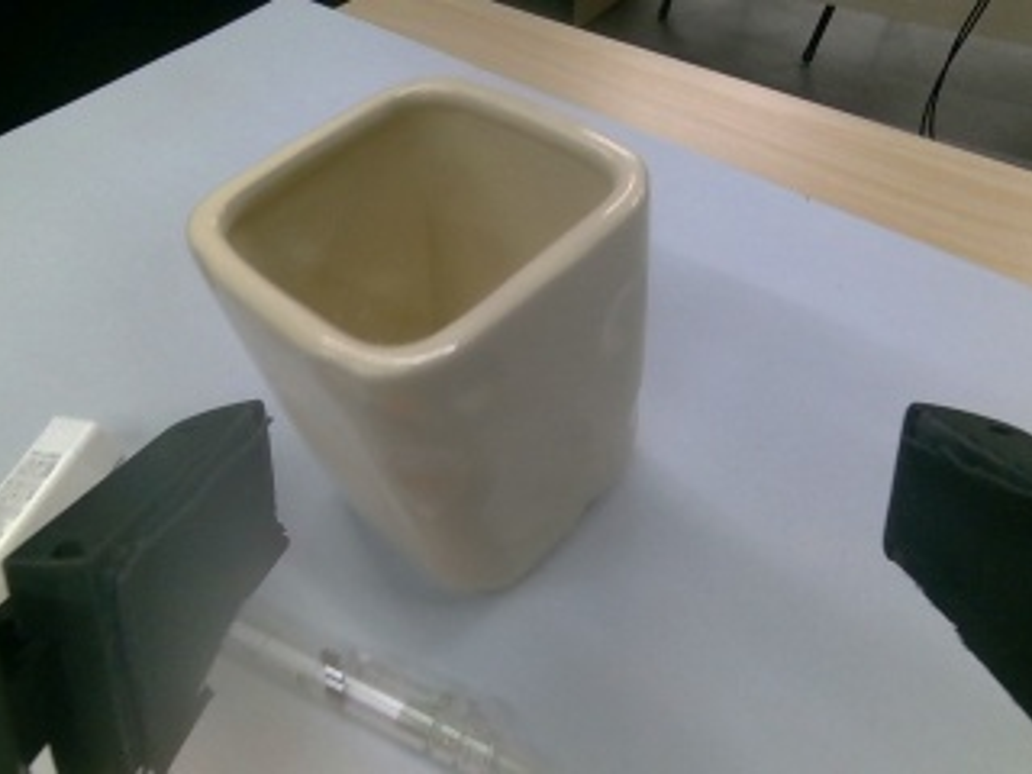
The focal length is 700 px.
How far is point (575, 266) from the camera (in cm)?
13.3
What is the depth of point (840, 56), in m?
1.60
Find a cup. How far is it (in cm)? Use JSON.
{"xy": [424, 249], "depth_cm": 21.2}
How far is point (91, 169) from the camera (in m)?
0.37
